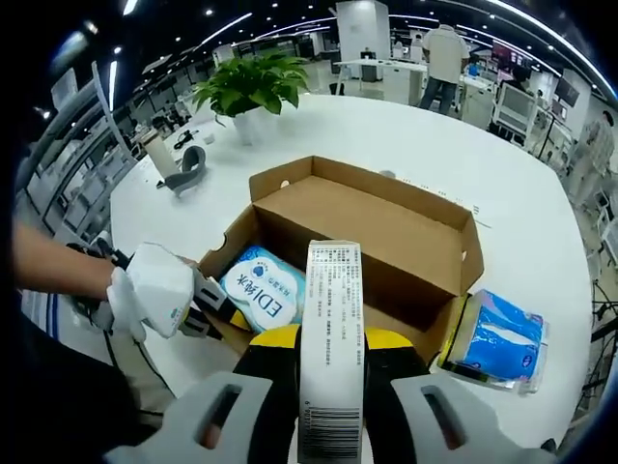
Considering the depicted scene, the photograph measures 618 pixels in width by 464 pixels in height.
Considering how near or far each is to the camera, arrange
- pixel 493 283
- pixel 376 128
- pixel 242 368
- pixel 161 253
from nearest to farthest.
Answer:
pixel 242 368 < pixel 161 253 < pixel 493 283 < pixel 376 128

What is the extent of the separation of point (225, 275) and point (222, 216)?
19.3 cm

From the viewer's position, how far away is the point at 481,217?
0.325m

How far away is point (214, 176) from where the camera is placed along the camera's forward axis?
517 millimetres

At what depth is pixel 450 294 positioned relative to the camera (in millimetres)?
173

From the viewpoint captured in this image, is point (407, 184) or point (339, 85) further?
point (339, 85)

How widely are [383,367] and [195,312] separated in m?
0.224

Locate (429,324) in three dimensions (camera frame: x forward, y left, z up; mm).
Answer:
(213, -130, -109)

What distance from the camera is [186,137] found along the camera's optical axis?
0.796 m

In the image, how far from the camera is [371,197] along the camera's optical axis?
0.327 m

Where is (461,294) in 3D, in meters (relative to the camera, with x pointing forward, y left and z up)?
(0.168, -0.138, -0.059)

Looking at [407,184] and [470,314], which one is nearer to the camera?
[470,314]

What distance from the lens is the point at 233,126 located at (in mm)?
785

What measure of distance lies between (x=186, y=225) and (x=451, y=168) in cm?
66.9

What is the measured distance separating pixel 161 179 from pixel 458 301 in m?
0.954

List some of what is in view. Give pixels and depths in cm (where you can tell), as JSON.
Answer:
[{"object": "tape dispenser", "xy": [188, 159], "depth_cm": 52.7}, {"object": "potted plant", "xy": [253, 82], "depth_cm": 43.0}, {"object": "soft blue-and-white EDI wipes pack", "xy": [258, 293], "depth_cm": 22.8}, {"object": "blue soft pack", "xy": [499, 343]}, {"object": "white printed carton", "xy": [330, 328], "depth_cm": 8.5}]

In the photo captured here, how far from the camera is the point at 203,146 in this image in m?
0.703

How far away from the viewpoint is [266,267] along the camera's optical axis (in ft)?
0.818
